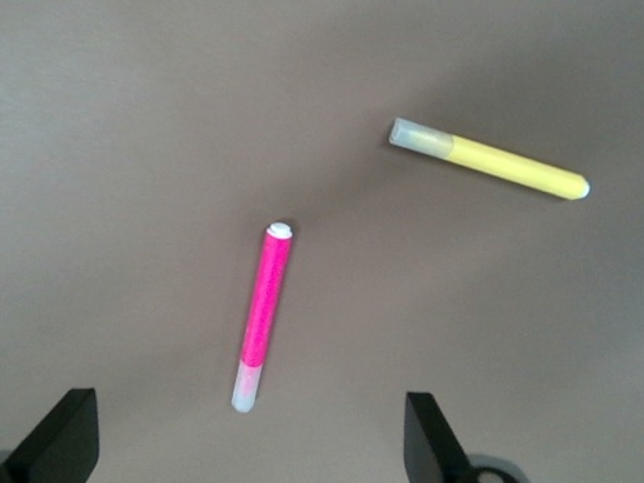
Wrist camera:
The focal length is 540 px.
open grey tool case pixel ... Not in frame.
measured depth of point [167, 319] ... 34.3 cm.
yellow pen in frame ... Yes.
